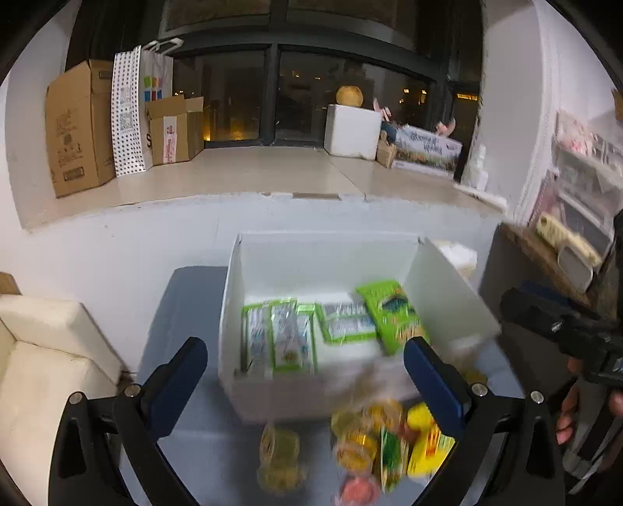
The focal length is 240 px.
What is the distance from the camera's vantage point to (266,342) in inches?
10.88

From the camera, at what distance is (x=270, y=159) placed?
636 millimetres

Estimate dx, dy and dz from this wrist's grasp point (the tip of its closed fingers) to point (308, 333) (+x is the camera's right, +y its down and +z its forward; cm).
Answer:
(0.2, 5.0, 17.9)

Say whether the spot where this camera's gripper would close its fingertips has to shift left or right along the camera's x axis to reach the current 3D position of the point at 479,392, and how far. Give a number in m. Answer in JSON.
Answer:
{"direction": "right", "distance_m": 0.062}

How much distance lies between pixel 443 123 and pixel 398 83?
0.263 m

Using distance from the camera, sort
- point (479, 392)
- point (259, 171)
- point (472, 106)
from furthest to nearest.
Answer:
point (472, 106)
point (259, 171)
point (479, 392)

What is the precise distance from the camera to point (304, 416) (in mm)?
222

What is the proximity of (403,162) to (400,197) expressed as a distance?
1.098ft

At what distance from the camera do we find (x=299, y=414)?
214 millimetres

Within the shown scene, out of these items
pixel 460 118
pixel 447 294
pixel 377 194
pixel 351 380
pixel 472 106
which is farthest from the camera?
pixel 460 118

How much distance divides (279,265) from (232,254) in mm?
92

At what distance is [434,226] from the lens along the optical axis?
50.2 cm

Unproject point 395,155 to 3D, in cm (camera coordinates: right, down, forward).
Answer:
(27.4, -35.4, 65.0)

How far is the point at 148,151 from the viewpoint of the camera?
0.536m

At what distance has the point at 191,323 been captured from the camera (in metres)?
0.322

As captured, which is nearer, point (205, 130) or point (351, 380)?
point (351, 380)

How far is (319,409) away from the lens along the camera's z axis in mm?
210

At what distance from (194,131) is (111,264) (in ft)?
1.601

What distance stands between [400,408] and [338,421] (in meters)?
0.073

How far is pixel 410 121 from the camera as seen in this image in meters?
0.844

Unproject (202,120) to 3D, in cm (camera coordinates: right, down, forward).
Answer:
(-37.4, -53.1, 67.5)

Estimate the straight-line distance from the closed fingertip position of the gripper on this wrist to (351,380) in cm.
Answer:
7.3

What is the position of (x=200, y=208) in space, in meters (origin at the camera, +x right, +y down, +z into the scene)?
(-0.192, -0.110, 0.391)

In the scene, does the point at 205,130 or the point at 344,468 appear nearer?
the point at 344,468

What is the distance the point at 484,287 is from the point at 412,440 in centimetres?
76.2

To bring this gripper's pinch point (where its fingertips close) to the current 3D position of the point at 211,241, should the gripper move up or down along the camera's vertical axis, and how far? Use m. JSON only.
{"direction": "up", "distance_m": 0.088}

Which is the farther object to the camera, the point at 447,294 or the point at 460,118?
the point at 460,118
